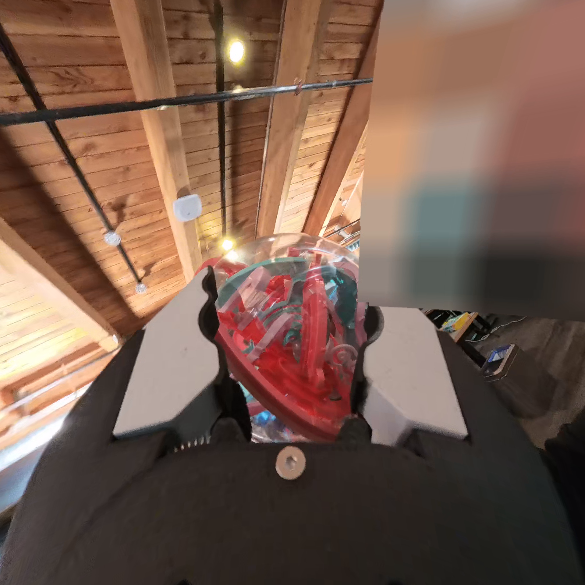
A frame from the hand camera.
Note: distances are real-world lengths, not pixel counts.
Distance (point [431, 454], point [90, 67]) - 2.4 meters.
depth at point [90, 67] - 1.5 meters.
straight-line distance point [268, 191] to point [118, 240] - 1.8 meters.
greater camera distance (point [97, 10], point [268, 191]) - Point [268, 191].
depth at point [120, 343] - 3.2 meters.
camera-to-point [117, 190] distance - 2.1 meters.
distance between point [120, 343] and point [117, 190] - 2.1 meters.
